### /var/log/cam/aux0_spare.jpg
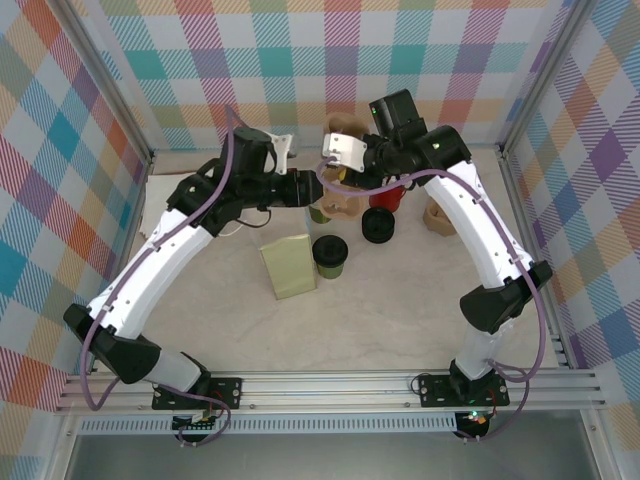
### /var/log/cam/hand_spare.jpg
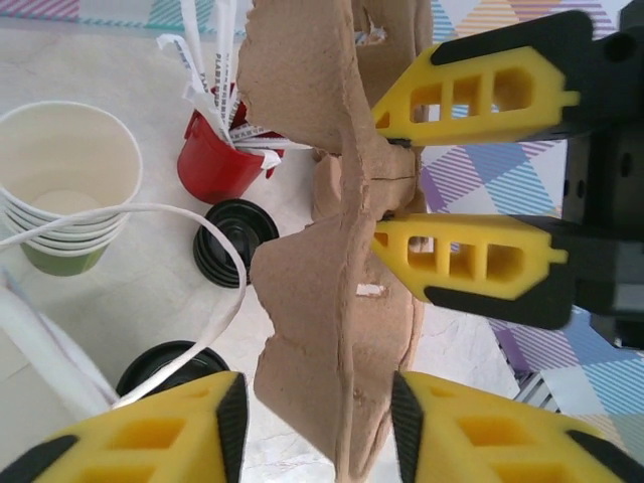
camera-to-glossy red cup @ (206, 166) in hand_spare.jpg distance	43.3 centimeters
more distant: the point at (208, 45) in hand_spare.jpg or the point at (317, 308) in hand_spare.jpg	The point at (208, 45) in hand_spare.jpg
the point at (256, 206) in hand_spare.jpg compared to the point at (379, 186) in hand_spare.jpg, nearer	The point at (379, 186) in hand_spare.jpg
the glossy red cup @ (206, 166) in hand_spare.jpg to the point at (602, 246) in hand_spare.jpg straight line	39.7 centimeters
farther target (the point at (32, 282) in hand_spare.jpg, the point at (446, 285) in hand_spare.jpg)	The point at (32, 282) in hand_spare.jpg
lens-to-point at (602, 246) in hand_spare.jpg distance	9.3 centimeters
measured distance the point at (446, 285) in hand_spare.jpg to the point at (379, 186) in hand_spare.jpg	3.6 centimeters
